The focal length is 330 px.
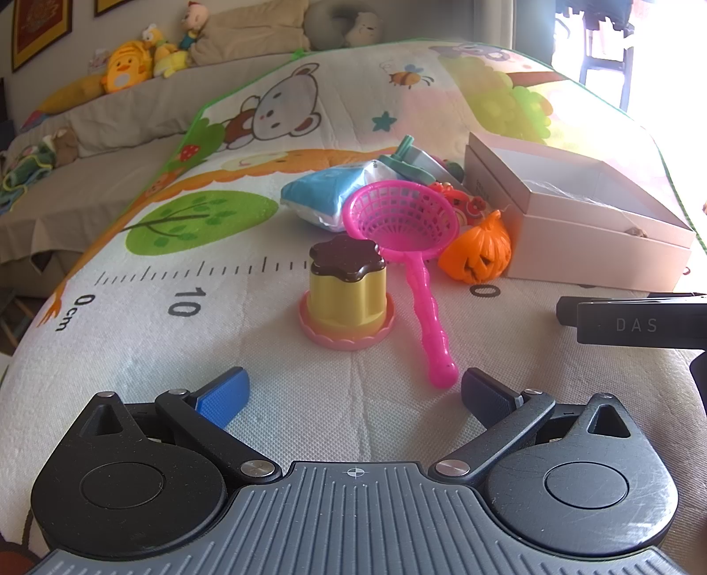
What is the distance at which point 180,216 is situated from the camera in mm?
310

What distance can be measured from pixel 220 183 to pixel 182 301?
22.5cm

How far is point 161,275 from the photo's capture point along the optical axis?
0.226 metres

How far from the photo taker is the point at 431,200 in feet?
0.805

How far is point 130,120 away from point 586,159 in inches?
61.98

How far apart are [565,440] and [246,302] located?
0.188m

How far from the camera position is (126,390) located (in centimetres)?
14.1

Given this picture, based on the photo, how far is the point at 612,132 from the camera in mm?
399

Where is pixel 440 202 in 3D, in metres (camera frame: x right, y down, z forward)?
(0.066, -0.068, 0.241)

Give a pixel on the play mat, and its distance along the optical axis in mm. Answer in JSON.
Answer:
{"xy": [133, 354], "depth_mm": 162}

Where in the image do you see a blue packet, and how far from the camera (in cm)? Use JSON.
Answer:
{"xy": [318, 195], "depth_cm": 24.0}

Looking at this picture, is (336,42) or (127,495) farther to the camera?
(336,42)

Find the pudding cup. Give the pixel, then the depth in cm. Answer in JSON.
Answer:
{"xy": [347, 297], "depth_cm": 16.1}

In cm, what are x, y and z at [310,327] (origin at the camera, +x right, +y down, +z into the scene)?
(-2.3, 1.9, 17.7)

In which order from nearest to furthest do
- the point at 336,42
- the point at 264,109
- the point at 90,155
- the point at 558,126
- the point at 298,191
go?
the point at 298,191, the point at 558,126, the point at 264,109, the point at 336,42, the point at 90,155

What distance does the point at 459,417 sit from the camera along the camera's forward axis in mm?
141

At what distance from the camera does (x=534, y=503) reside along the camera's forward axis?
0.045 m

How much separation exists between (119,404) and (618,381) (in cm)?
24.3

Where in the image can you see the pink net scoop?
(411,230)

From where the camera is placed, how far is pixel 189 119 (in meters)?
1.066

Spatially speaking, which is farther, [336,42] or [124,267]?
[336,42]
